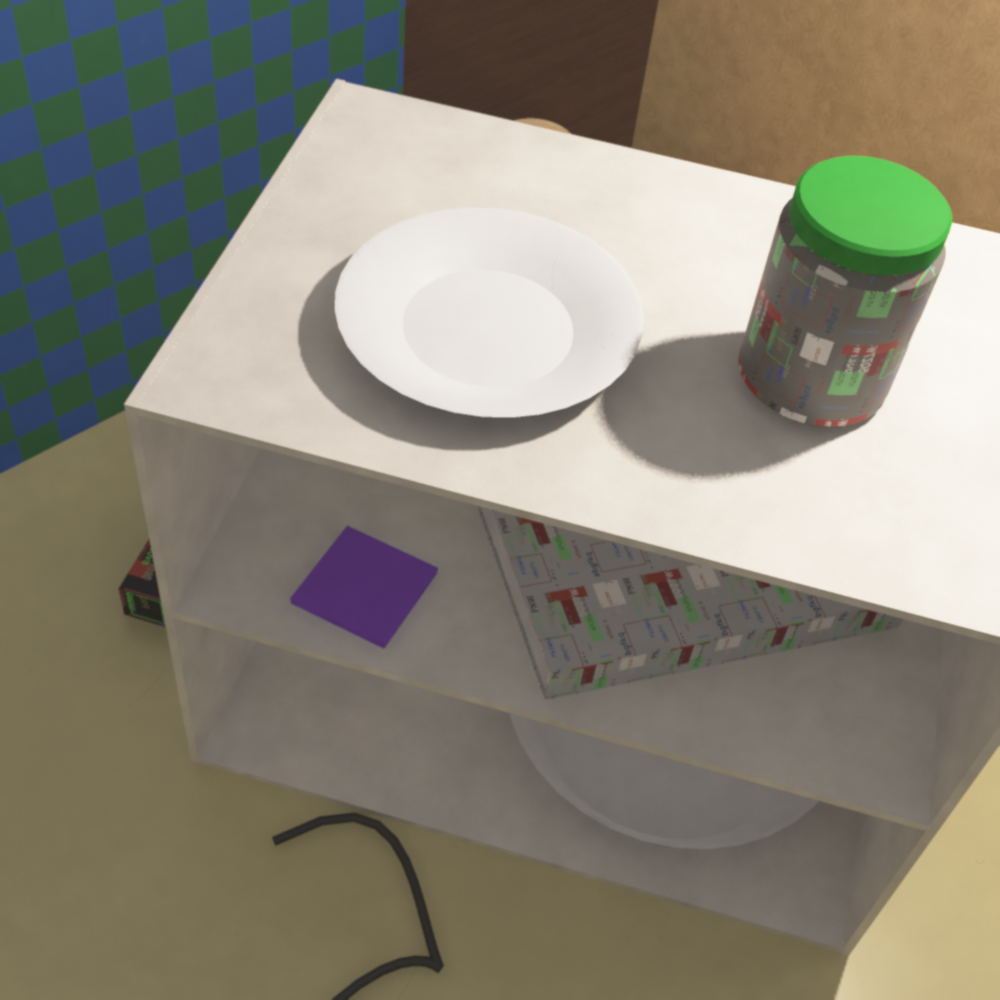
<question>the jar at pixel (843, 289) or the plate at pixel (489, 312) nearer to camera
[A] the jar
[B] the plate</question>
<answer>[A]</answer>
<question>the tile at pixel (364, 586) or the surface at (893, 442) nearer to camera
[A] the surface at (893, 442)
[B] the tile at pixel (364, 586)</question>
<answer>[A]</answer>
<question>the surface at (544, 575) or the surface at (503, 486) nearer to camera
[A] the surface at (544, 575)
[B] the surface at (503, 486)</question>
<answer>[B]</answer>
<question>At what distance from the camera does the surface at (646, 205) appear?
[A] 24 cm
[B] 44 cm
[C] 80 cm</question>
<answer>[C]</answer>
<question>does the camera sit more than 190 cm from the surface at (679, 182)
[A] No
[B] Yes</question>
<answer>[A]</answer>
